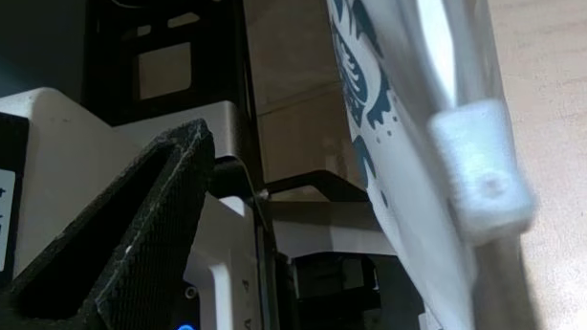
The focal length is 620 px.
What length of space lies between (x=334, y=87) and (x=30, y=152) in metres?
1.114

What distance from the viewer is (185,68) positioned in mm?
591

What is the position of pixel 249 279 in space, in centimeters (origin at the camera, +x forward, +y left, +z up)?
(47.3, 3.2, -8.6)

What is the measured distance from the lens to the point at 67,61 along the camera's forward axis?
122.7 cm

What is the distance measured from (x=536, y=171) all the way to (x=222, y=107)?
322 mm

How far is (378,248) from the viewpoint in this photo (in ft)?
2.835

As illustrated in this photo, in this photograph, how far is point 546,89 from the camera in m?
0.286

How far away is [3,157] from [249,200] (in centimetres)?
27.2

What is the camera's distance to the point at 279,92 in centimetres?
141.8

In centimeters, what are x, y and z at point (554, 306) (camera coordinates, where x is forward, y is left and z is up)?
(24.8, -11.2, -6.1)

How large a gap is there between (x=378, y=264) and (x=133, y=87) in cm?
43.1

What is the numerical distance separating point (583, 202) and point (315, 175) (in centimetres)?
73.9

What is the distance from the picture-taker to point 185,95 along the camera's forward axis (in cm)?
56.5

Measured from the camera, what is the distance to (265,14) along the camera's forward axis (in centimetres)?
151.9

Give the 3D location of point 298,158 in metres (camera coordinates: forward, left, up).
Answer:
(1.327, -0.013, 0.017)

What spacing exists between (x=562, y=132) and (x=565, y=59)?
4.0 cm

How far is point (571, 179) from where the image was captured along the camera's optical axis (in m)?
0.265

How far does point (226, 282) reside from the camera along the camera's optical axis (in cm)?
43.9
